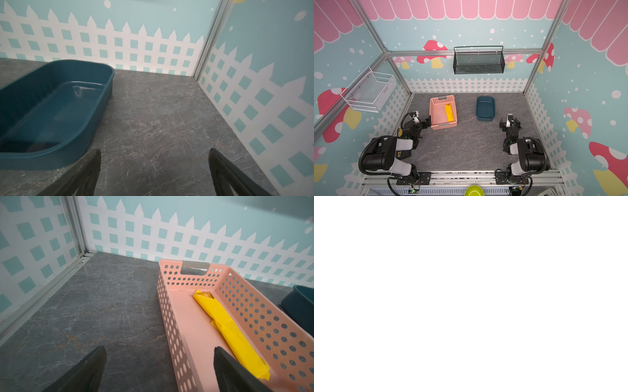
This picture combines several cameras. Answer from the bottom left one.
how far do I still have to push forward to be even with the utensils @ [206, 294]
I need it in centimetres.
19.5 cm
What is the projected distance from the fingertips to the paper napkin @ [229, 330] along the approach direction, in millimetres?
103 mm
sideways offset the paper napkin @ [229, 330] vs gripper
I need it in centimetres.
Right by 14.6 cm
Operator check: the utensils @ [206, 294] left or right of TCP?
Right
